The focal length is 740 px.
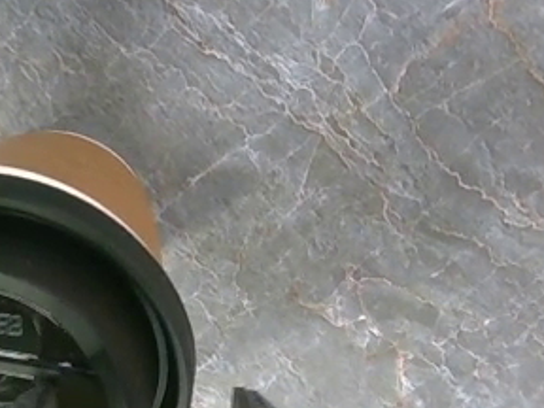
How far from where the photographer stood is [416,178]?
250 millimetres

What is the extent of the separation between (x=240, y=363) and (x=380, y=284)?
0.057 m

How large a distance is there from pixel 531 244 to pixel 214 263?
106mm

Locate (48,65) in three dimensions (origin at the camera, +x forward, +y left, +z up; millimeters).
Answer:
(225, 68, 42)

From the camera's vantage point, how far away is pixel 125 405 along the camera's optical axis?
137 millimetres

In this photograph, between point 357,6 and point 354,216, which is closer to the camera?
point 357,6

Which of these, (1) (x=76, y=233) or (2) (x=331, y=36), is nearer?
(1) (x=76, y=233)

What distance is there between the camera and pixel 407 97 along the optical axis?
24.1 centimetres

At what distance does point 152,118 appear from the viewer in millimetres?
234

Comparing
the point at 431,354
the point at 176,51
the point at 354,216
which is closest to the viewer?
the point at 176,51

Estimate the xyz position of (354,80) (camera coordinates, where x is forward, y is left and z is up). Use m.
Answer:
(0.237, -0.024, 0.037)

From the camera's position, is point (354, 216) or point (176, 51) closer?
point (176, 51)

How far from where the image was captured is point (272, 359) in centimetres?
26.8

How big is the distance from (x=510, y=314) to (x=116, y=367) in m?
0.177

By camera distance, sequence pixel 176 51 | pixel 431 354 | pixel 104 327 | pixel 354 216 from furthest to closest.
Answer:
1. pixel 431 354
2. pixel 354 216
3. pixel 176 51
4. pixel 104 327

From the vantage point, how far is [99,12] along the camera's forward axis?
222 millimetres

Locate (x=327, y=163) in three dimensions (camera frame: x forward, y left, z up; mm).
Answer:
(245, -17, 12)

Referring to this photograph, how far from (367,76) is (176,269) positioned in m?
0.086

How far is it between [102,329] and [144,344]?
0.015 m

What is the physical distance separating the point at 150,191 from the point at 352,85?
0.071 metres

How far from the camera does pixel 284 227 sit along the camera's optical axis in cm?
25.1

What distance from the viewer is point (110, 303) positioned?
138mm

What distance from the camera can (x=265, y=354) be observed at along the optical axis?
26.7cm
